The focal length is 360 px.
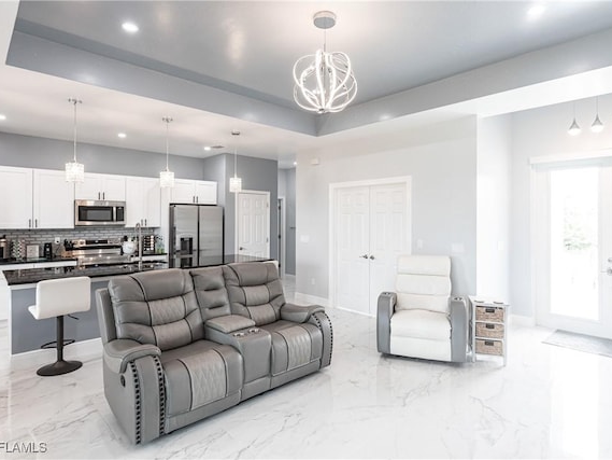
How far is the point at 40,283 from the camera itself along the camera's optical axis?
10.9 ft

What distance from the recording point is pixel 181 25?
302 centimetres

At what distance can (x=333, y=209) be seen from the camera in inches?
243

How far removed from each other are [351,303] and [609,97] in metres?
4.40

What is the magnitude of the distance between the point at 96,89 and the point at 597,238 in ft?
19.8

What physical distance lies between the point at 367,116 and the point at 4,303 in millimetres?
5563

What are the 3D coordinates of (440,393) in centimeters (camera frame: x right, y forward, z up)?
(117, 312, -141)

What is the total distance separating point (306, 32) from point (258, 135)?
2.55 metres

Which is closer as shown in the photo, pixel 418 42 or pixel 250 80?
pixel 418 42

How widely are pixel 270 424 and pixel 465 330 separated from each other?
6.93 ft

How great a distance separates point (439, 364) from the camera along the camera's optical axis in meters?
3.76

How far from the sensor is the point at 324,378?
3.45 meters

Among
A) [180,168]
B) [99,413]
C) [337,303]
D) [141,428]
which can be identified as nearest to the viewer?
[141,428]

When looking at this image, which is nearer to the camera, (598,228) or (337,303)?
(598,228)

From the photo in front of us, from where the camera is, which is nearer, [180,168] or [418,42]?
[418,42]

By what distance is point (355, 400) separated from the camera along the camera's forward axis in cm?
302

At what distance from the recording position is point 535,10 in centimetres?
274

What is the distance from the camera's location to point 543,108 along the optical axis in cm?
488

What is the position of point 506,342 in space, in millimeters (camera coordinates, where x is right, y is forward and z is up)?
(2050, 3673, -1145)

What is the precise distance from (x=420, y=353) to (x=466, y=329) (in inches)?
21.2

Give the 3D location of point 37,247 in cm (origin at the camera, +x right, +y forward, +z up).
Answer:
(-406, 564, -26)

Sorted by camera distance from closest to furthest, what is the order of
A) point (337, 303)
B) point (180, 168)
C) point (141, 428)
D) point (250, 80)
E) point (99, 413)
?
point (141, 428) < point (99, 413) < point (250, 80) < point (337, 303) < point (180, 168)

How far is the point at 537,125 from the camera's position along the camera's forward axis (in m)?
4.95
